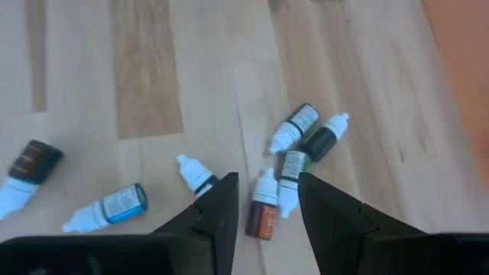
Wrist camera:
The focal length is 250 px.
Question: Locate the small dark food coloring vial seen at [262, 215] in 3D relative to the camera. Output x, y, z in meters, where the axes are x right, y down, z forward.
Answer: 0.011, 0.050, 0.164

